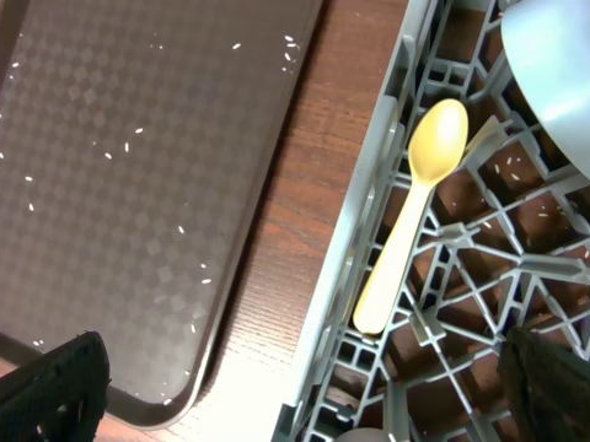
Please report the distance between the lens and point column 196, row 364.
Answer: 30.8 centimeters
How much is the distance from point column 531, row 76 to point column 41, row 302?
Answer: 39.4 centimeters
Which of point column 531, row 76 and point column 41, row 302 is the camera farther from?
Answer: Point column 41, row 302
Guess how far point column 384, row 140 is from the lens.
Answer: 19.9 centimeters
Tell me how far it is between point column 55, row 283 and point column 384, row 140.
Answer: 30.6 centimeters
Under 60 centimeters from the camera, point column 35, row 258? (Y/N)
Answer: Y
